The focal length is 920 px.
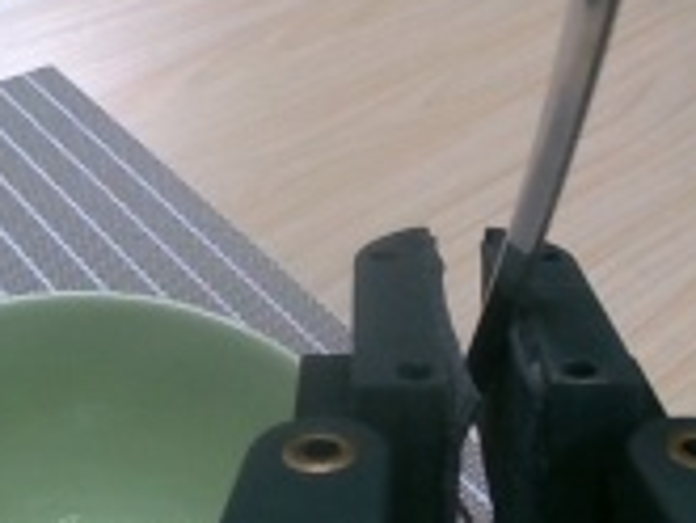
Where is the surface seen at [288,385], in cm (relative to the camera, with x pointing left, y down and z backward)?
(1.2, 2.5, -18.3)

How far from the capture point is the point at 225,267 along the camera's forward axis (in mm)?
302

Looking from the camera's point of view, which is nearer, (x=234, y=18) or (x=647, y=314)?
(x=647, y=314)

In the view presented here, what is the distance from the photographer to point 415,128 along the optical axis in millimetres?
369

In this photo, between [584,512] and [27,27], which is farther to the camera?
[27,27]

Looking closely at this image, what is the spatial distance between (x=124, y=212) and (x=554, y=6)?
0.257 m

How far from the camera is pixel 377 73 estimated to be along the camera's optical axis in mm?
397

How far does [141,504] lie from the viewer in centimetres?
20.9

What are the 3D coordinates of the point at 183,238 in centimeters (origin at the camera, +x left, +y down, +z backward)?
(5.5, -0.8, -31.0)

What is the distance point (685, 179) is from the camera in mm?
365

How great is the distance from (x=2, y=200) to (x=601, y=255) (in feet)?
0.689

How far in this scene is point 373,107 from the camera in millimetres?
378

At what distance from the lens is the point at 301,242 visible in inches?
12.40

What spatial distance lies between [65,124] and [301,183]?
0.308 ft

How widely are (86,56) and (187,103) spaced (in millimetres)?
53

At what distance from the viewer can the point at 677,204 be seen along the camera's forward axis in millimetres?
352

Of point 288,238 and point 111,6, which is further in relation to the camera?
point 111,6

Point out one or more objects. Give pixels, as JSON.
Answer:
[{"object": "metal spoon", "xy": [580, 14]}]
